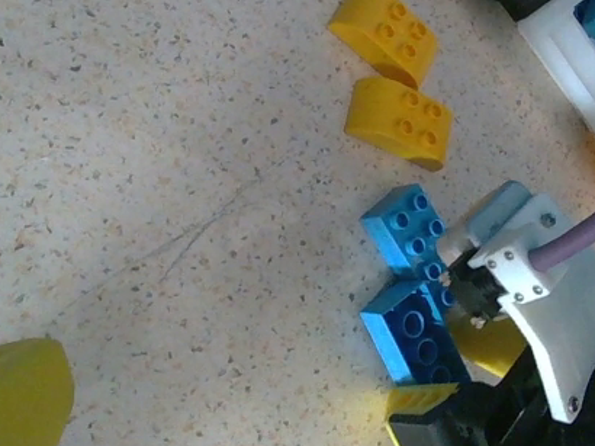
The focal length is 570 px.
### What is the lateral distance, with direction, from the gripper tips to the light blue brick at (404, 320)?
Probably 2.7 cm right.

### How far away along the pointing direction is the light blue brick at (404, 320) from the gripper fingertips?
14.5 cm along the approach axis.

